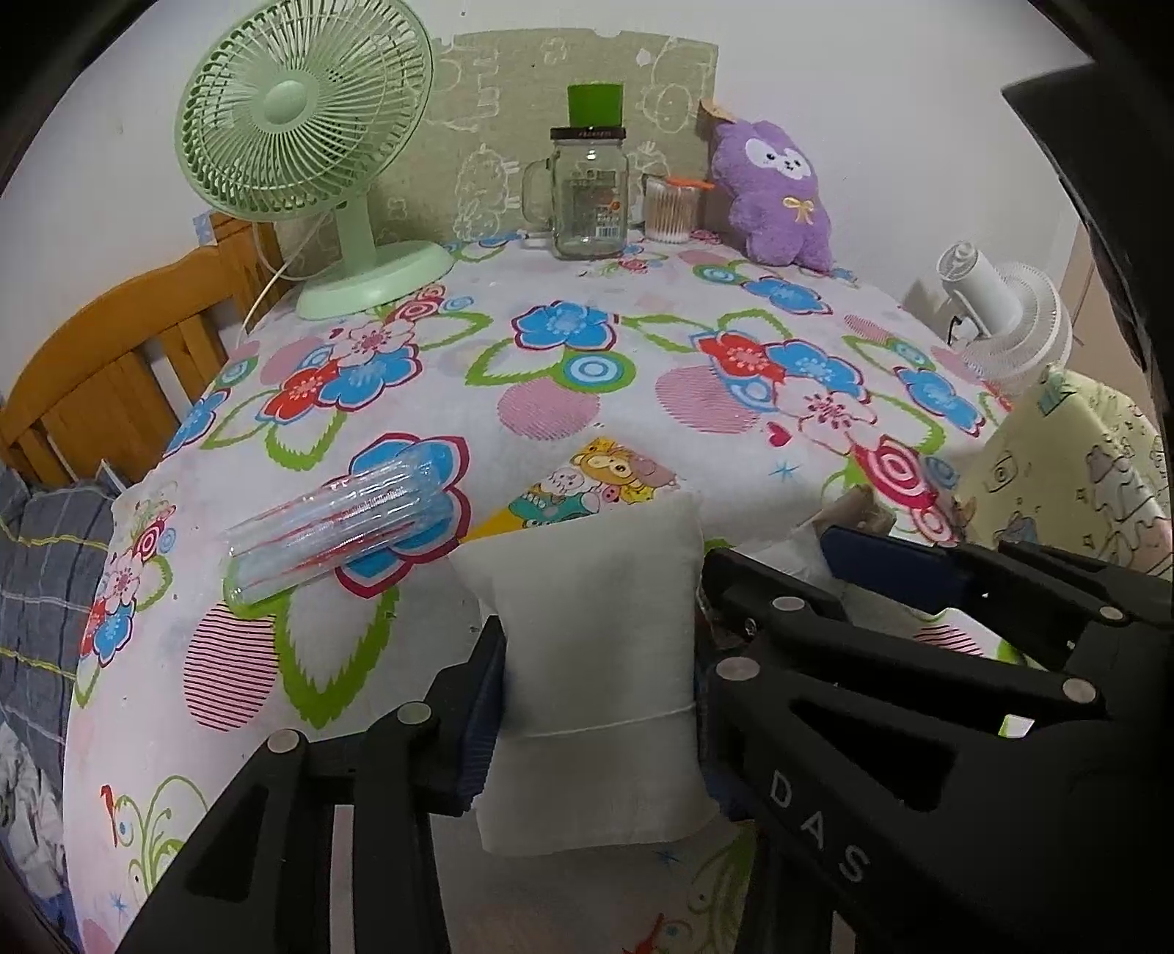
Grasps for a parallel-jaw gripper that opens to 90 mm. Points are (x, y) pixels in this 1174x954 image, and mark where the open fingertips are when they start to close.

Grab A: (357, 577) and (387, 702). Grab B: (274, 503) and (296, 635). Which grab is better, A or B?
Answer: B

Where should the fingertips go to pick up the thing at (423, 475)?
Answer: [[329, 484], [350, 600]]

